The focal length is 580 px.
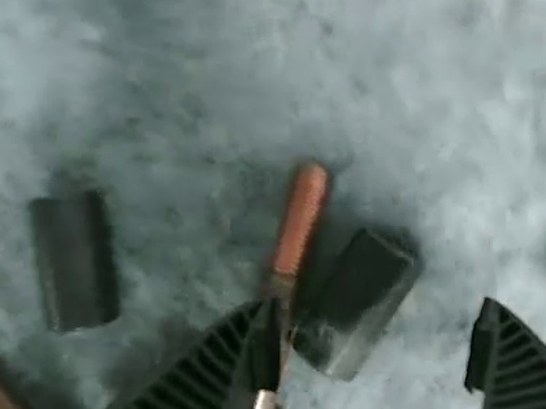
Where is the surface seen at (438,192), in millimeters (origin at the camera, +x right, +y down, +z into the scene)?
(40, -3, 139)

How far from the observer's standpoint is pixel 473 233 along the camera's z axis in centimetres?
13.7

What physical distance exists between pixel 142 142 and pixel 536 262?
10.4cm

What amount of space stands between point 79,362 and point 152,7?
9.6cm

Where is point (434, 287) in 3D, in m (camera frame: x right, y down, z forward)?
(0.039, 0.020, 0.140)

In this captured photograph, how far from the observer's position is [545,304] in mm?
134

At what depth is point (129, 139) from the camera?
0.159m

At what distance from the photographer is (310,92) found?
5.79 inches

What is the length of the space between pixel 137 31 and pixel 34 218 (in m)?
0.055

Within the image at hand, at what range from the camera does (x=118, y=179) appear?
0.160 m

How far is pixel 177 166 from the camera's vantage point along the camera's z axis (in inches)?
6.12

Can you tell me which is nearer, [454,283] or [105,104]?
[454,283]

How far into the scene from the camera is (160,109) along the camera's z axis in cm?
15.7

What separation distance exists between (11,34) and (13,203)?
46mm

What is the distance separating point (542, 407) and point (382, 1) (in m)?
0.100

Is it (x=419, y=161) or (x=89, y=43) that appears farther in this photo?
(x=89, y=43)

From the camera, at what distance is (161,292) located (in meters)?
0.157

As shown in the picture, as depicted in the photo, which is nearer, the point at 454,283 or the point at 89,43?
the point at 454,283

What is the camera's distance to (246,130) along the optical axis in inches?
5.95

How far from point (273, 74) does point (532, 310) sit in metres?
0.086

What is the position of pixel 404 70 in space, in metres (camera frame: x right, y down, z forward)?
(0.032, -0.033, 0.142)
